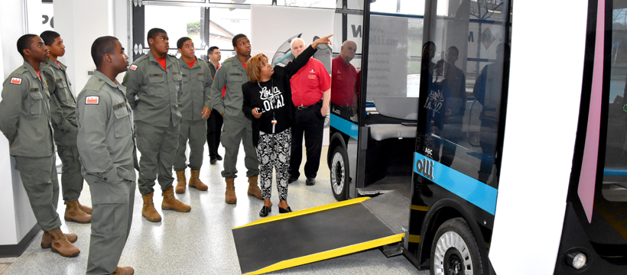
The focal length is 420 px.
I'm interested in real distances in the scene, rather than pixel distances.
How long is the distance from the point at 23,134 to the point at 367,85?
2.79 metres

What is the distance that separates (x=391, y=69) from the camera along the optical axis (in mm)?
3957

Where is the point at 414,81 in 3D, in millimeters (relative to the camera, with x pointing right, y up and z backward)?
(982, 549, -4066)

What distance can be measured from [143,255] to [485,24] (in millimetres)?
2764

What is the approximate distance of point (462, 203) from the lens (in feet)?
7.14

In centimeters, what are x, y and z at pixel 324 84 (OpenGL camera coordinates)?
(12, 59, -464)

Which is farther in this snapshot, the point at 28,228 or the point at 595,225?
the point at 28,228

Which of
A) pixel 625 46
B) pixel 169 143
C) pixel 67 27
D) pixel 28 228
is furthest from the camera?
pixel 67 27

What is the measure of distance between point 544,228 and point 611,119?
0.52 m

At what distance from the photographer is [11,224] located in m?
3.01

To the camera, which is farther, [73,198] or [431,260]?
[73,198]

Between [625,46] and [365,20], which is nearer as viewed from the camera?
[625,46]

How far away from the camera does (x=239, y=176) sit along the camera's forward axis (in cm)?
535

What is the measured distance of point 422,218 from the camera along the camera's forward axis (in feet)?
8.67

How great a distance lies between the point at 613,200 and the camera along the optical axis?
1767 mm

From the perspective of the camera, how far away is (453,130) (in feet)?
7.34

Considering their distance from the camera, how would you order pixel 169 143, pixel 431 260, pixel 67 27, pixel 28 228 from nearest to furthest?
pixel 431 260
pixel 28 228
pixel 169 143
pixel 67 27

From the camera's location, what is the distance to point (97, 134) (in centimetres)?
223

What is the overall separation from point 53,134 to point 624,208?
3.80 metres

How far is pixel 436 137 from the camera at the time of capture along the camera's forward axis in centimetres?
239

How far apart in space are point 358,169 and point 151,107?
193cm

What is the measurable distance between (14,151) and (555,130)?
3232mm

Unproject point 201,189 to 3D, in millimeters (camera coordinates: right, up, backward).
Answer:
(-1268, -584, -4711)
